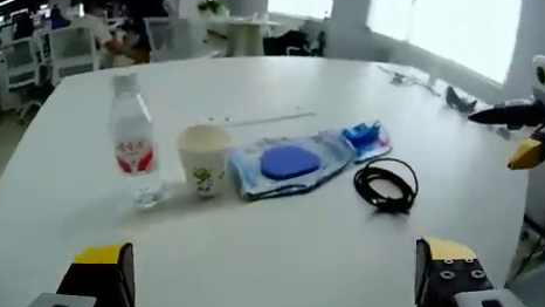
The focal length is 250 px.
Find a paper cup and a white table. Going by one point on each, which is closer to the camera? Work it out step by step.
Paper cup: pixel (205, 161), depth ≈ 29.1 cm
White table: pixel (254, 285), depth ≈ 22.5 cm
Depths: 22.5 < 29.1
Closer to the camera: white table
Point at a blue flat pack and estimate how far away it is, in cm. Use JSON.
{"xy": [288, 166], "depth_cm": 39.2}
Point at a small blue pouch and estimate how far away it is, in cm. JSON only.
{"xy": [365, 135], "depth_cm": 48.8}
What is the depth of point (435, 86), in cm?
126.2
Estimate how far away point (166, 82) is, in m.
0.706
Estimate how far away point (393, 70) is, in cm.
136.9
